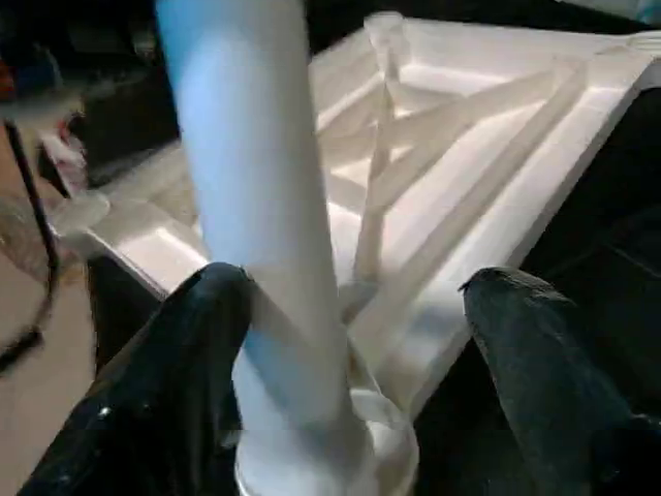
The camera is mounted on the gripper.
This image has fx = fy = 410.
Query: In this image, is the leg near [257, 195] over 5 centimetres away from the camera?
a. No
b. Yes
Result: b
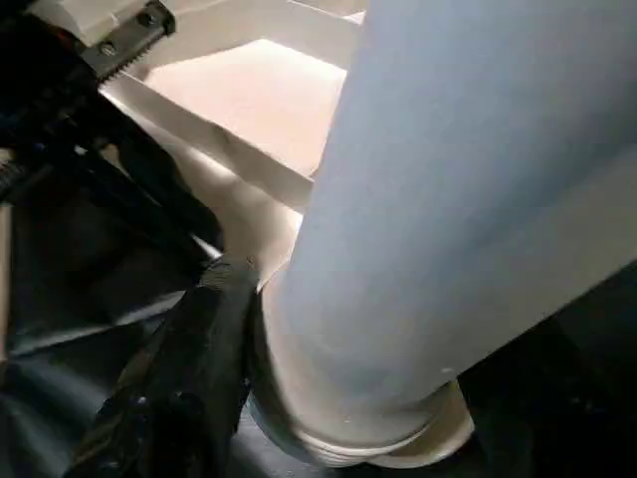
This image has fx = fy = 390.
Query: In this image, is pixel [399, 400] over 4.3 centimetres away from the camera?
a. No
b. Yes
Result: b
